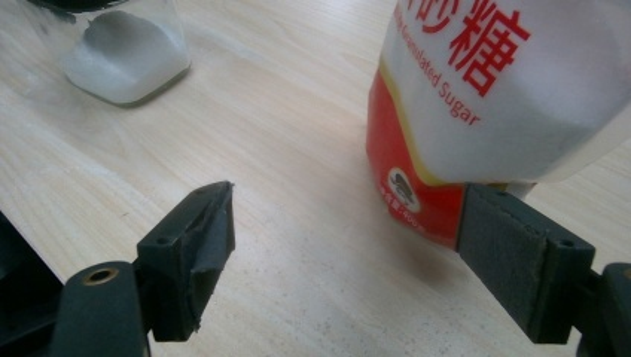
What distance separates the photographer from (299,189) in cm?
18.8

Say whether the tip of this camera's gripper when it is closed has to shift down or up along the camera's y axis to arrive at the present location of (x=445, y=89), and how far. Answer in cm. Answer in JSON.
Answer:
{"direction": "up", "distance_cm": 3.5}

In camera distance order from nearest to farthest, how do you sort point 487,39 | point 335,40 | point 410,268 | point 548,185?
point 487,39 < point 410,268 < point 548,185 < point 335,40

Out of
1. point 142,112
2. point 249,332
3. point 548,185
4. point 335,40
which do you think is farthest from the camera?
point 335,40

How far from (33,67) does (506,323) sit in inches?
14.30

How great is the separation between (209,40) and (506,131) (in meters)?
0.271

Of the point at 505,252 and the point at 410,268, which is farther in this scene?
the point at 410,268

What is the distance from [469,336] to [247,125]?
17.4 centimetres

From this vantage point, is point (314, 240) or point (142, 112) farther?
point (142, 112)

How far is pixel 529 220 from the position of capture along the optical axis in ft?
0.239

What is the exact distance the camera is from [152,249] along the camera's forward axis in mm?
63

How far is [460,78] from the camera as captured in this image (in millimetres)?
96

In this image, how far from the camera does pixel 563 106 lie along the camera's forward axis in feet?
0.266

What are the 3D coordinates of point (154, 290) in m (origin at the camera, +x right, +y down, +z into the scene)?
(-0.032, 0.023, 0.065)

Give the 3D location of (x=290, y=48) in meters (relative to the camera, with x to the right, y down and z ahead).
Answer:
(-0.021, -0.116, 0.287)

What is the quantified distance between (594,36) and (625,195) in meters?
0.181

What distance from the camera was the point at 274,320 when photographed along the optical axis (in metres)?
0.142

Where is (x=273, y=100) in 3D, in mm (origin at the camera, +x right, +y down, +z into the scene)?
(-31, -57, 238)

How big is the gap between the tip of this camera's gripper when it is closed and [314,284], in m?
0.060

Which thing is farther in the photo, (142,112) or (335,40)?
(335,40)

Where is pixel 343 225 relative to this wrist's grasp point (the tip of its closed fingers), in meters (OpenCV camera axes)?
(0.006, 0.019, 0.062)

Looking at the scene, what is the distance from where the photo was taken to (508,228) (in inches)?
3.00

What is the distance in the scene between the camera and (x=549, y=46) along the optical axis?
0.254 feet

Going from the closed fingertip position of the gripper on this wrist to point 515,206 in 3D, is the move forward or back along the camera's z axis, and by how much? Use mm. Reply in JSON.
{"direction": "back", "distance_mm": 32}

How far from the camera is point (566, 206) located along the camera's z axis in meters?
0.188

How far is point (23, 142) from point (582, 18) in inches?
10.99

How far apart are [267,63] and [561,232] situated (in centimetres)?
24.6
